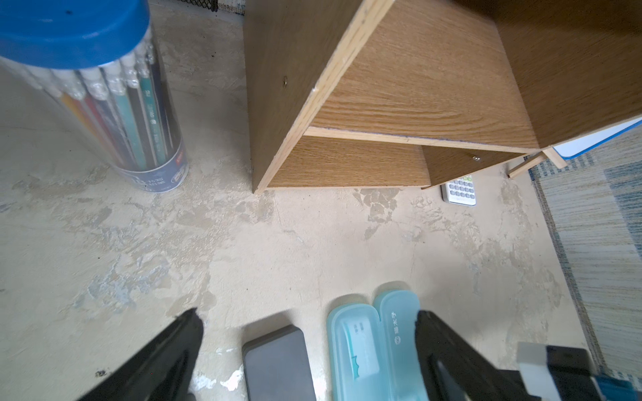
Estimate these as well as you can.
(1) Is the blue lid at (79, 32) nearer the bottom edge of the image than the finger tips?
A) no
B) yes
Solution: A)
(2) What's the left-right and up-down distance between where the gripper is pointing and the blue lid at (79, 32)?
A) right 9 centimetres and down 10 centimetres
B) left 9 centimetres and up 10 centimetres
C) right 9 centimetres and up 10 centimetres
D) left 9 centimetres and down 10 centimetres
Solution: B)
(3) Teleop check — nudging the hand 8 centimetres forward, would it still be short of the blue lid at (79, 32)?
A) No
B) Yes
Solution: A)
